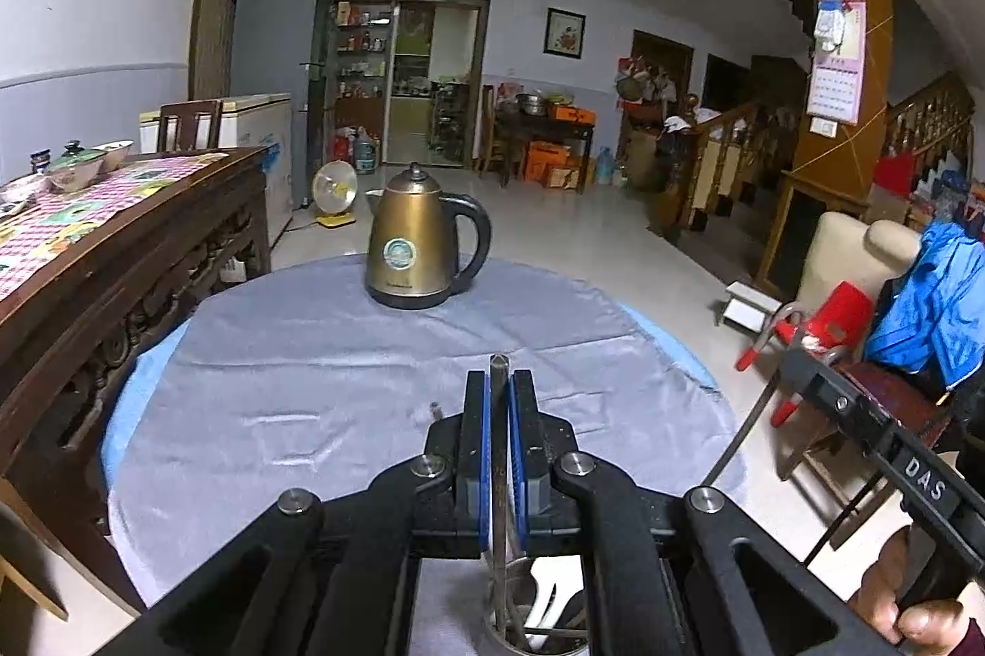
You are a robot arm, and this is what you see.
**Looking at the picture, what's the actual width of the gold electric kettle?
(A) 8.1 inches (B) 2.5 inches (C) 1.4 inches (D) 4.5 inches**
(A) 8.1 inches

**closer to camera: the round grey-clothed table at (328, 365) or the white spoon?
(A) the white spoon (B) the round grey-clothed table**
(A) the white spoon

